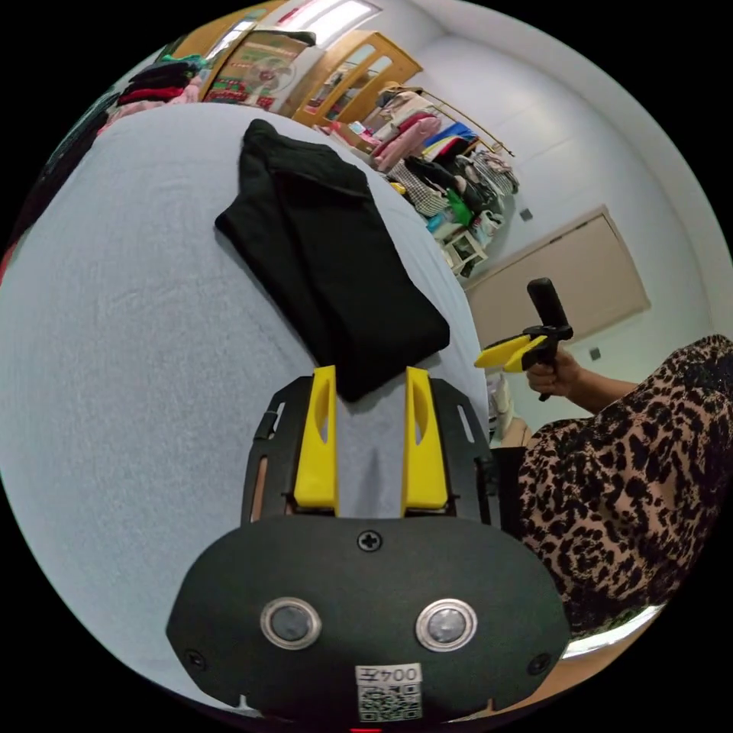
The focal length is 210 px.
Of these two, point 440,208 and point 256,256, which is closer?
point 256,256

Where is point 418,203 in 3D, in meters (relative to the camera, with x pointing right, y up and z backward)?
(0.428, 1.543, -1.546)

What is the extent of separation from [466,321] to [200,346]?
0.72 meters

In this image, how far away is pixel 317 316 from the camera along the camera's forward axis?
0.27 metres

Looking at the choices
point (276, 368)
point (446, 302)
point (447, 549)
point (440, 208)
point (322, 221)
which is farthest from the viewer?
point (440, 208)

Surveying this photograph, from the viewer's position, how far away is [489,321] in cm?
251.7

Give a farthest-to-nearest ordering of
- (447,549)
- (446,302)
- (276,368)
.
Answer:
(446,302), (276,368), (447,549)

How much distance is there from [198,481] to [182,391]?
0.273 feet

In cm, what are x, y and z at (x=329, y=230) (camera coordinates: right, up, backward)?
(-7.2, 25.2, -32.3)

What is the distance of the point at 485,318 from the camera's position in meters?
2.53

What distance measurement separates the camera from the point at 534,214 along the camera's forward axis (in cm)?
162.7

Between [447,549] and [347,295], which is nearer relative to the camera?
[447,549]

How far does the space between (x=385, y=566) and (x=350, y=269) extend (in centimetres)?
36.6

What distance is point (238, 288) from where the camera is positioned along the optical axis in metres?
0.22

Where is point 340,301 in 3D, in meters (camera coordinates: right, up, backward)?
(-0.042, 0.103, -0.292)

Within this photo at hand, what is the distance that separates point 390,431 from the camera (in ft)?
1.06

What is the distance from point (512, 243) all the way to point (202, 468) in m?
3.09

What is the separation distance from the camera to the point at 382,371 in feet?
1.01

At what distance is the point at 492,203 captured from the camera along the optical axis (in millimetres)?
1584

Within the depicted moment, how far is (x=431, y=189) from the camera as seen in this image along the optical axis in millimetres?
1414

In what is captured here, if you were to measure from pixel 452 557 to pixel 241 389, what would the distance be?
21.6cm

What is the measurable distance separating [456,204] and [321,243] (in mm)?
2214

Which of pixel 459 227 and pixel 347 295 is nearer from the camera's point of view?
pixel 347 295
